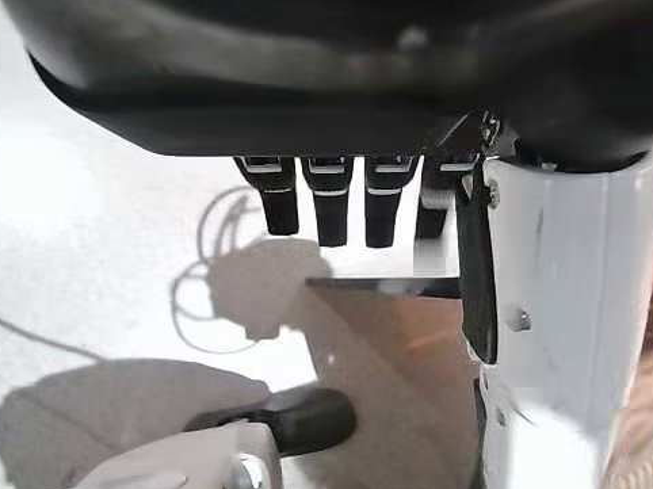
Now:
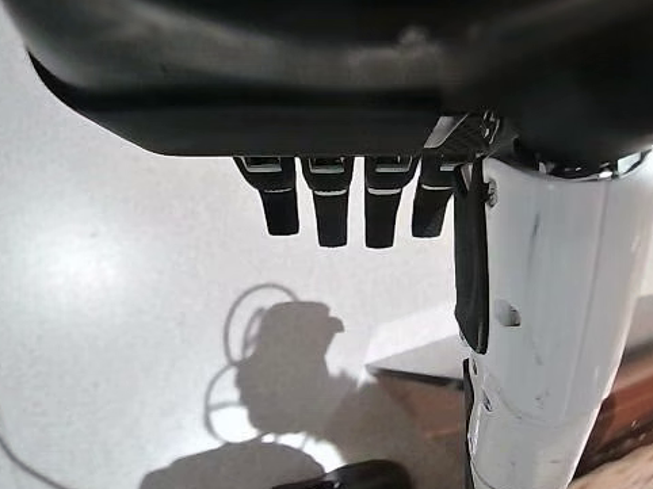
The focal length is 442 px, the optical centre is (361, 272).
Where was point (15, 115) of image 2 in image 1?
out of view
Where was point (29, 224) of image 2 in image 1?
out of view
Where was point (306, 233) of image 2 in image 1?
hidden
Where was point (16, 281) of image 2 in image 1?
out of view
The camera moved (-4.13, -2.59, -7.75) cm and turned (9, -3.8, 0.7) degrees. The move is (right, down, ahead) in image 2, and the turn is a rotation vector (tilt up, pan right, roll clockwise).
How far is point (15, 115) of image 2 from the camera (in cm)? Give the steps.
Match in image 1: out of view, so can't triangulate
Depth by eye ≈ 56.8 cm
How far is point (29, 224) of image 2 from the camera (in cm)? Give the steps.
Match in image 1: out of view, so can't triangulate
Depth by eye ≈ 54.4 cm
